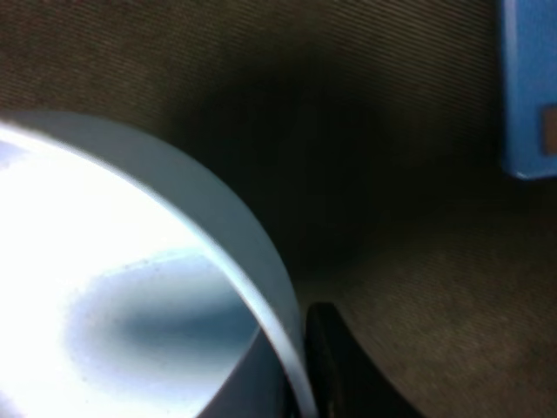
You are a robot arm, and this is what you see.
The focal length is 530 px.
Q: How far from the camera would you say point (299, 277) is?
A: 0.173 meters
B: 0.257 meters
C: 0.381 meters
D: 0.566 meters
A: B
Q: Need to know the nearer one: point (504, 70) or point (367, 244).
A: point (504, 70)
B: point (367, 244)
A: A
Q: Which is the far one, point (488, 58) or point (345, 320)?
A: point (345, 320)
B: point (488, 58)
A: A
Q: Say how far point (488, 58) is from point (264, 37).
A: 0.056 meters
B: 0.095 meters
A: B
